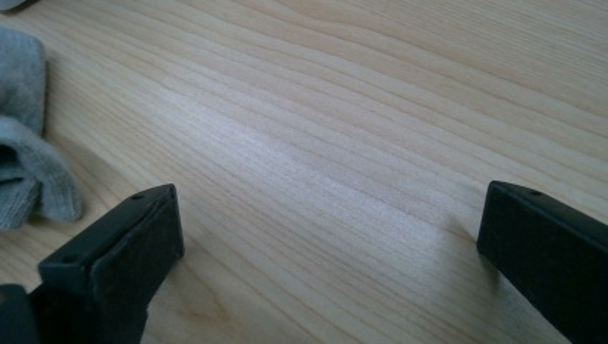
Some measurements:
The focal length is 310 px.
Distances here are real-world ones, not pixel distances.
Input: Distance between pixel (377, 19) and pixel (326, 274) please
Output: roughly 11.8 cm
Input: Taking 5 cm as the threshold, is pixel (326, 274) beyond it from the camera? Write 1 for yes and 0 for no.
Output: 1
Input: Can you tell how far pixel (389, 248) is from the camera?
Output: roughly 9.6 cm
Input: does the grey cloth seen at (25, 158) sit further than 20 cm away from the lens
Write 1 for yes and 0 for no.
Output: 0
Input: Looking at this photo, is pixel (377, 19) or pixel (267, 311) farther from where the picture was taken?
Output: pixel (377, 19)
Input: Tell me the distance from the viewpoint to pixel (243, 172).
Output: roughly 10.8 cm
